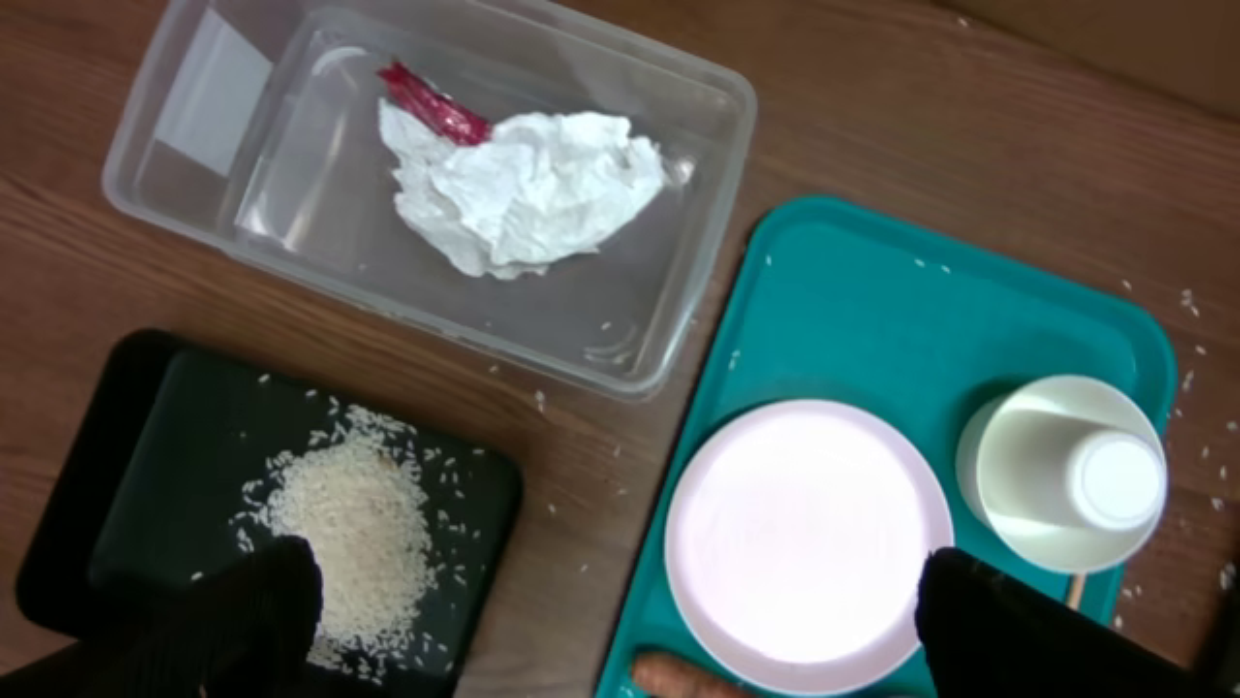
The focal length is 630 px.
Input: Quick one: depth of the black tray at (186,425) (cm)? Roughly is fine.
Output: around 42cm
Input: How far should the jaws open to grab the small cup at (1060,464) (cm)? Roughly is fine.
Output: around 12cm
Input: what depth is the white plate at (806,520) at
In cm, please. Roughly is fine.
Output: around 42cm
